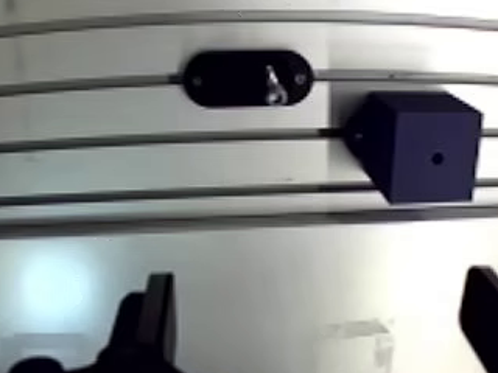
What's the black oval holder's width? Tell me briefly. I'd put it at 0.045 m.
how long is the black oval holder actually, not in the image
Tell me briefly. 0.109 m, roughly.
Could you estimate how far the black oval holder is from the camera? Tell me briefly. It's 0.456 m away.
